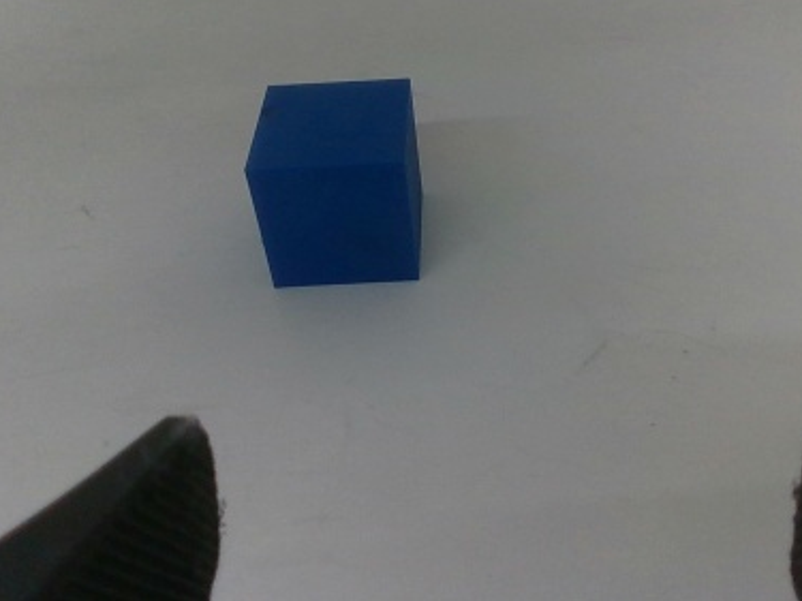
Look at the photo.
### Are my fingertips within 11 cm of the blue cube located at (x=336, y=180)?
No

